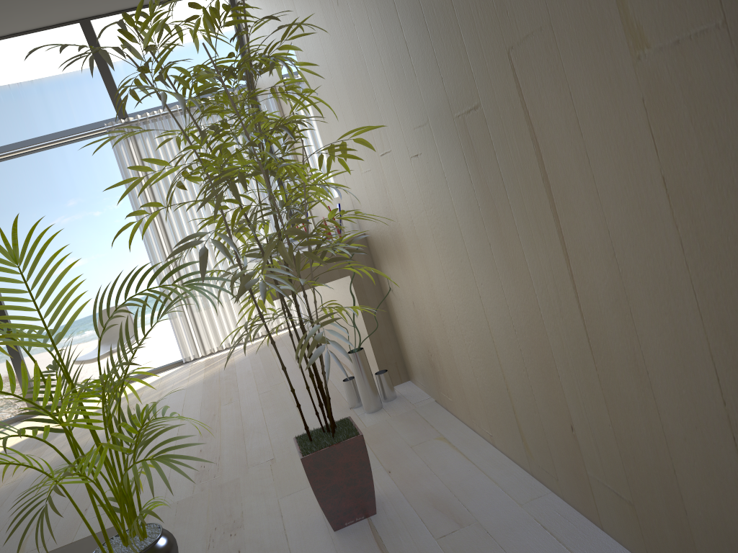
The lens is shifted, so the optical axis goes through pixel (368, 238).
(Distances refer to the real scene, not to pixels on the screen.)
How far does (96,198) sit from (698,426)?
50.6ft

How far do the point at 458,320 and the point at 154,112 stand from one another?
3.95 metres

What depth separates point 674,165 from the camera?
0.96 metres

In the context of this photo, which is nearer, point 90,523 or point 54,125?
point 90,523

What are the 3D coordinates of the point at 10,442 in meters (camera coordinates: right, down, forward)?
(-2.53, 1.44, 4.50)

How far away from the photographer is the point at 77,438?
4052 millimetres

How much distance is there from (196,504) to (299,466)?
42 centimetres

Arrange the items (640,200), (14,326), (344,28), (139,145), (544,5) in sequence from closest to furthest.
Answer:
(640,200) → (544,5) → (14,326) → (344,28) → (139,145)

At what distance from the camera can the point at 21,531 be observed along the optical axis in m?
2.76

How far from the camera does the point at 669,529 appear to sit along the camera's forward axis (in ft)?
4.25

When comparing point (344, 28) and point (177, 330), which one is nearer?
point (344, 28)

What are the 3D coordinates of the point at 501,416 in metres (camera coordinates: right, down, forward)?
(0.43, 0.57, 2.05)

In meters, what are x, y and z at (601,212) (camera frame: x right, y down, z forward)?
(0.43, -0.05, 1.18)

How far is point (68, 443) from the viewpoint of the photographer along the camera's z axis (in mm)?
3978

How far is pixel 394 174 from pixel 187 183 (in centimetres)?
343

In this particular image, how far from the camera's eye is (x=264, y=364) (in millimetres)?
4520

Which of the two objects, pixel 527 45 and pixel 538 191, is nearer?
pixel 527 45

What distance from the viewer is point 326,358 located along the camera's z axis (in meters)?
1.69

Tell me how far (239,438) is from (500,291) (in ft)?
6.11

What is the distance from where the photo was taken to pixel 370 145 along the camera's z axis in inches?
81.1

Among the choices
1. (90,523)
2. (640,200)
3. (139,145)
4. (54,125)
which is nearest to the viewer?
(640,200)

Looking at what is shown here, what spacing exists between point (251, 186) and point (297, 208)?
371 cm

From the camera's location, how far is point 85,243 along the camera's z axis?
48.3ft
